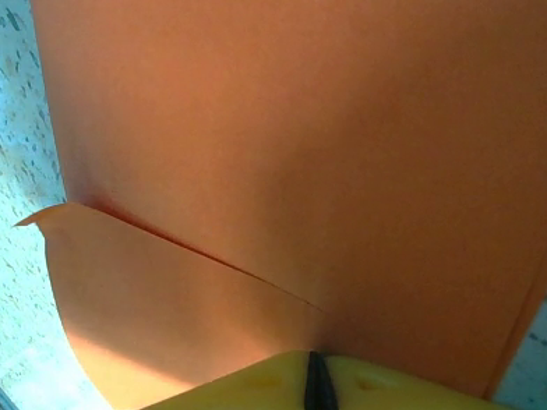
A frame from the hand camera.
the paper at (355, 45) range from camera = 61 mm.
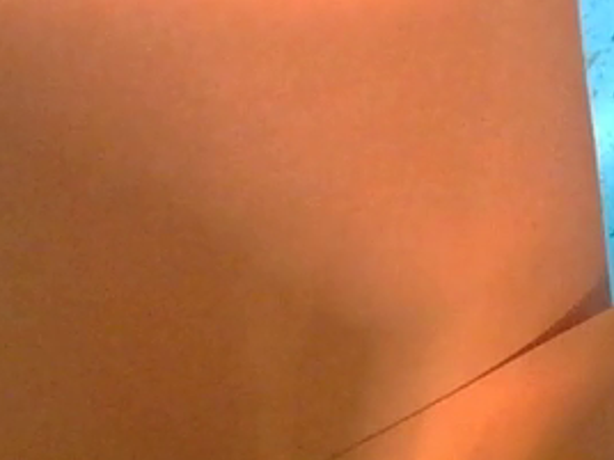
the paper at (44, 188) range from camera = 65 mm.
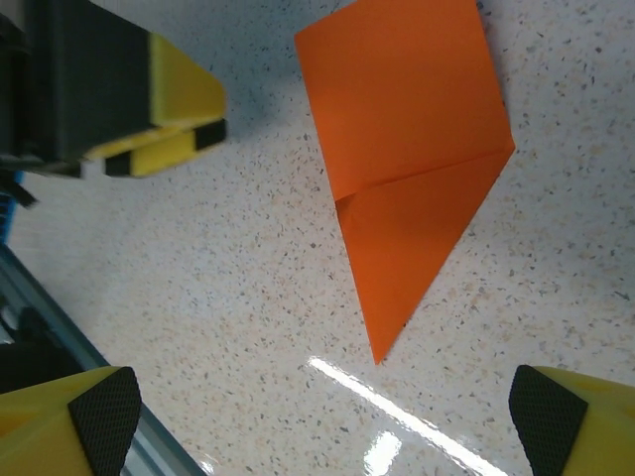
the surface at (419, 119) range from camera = 201 mm.
